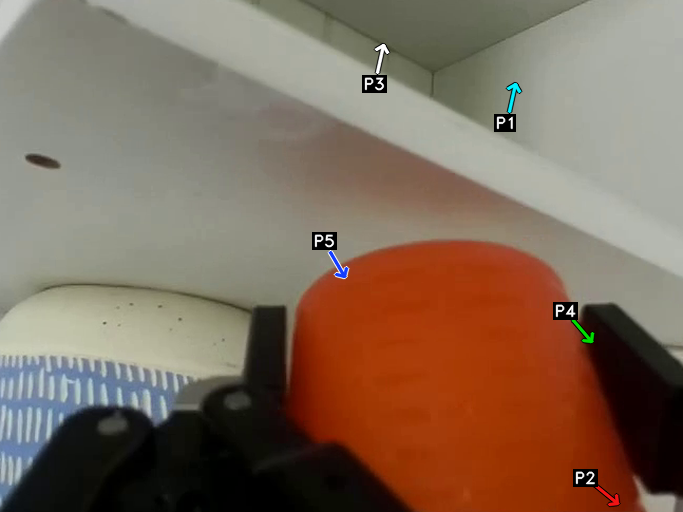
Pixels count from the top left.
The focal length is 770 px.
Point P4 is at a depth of sixteen centimetres.
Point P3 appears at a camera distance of sixty-one centimetres.
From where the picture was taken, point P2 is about thirteen centimetres away.
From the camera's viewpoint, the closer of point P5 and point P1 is point P5.
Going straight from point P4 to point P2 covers four centimetres.
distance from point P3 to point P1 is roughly eleven centimetres
